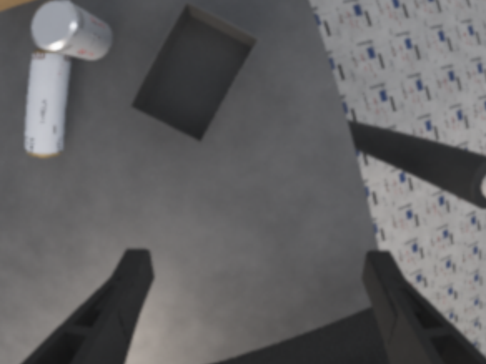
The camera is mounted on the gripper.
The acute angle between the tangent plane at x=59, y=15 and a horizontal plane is 0 degrees.
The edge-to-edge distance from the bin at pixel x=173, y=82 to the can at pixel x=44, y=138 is 3.8 inches.
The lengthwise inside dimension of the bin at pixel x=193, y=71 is 5.1 inches.
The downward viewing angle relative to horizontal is 76 degrees.
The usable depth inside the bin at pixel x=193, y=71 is 2.6 inches.
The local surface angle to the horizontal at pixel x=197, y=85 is 0 degrees.
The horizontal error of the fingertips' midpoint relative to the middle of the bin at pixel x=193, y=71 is 3.8 inches.
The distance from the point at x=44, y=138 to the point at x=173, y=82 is 7.1 inches.
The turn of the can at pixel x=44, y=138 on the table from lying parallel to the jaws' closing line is 81 degrees.
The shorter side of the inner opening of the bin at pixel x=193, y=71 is 3.5 inches.
